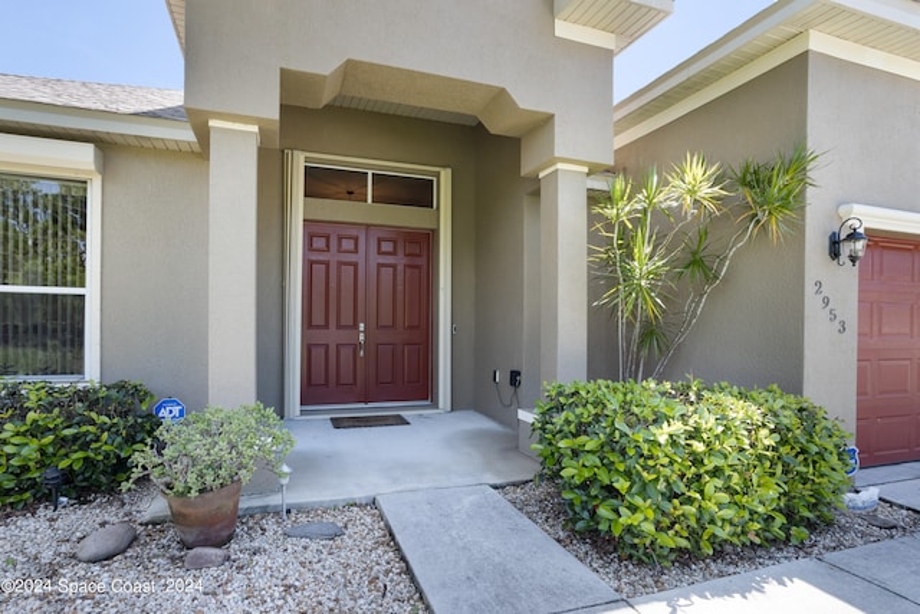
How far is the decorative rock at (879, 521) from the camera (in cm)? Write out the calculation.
Endpoints: (861, 515), (897, 528)
Real size ≈ 26.6 cm
Apparent size = √((897 − 861)² + (528 − 515)²) = 38 px
Focal length ≈ 500 px
Depth = focal length × real size ÷ apparent size = 500 × 26.6 ÷ 38 = 350.0 cm
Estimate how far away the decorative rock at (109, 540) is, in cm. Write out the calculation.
Endpoints: (75, 556), (135, 528)
Real size ≈ 37.6 cm
Apparent size = √((135 − 75)² + (556 − 528)²) = 66 px
Depth = focal length × real size ÷ apparent size = 500 × 37.6 ÷ 66 = 284.8 cm
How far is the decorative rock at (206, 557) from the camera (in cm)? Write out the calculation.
Endpoints: (184, 559), (229, 556)
Real size ≈ 24.7 cm
Apparent size = √((229 − 184)² + (559 − 556)²) = 45 px
Depth = focal length × real size ÷ apparent size = 500 × 24.7 ÷ 45 = 274.4 cm
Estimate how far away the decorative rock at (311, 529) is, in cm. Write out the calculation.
Endpoints: (285, 530), (343, 530)
Real size ≈ 36.3 cm
Apparent size = 343 − 285 = 58 px
Depth = focal length × real size ÷ apparent size = 500 × 36.3 ÷ 58 = 312.9 cm
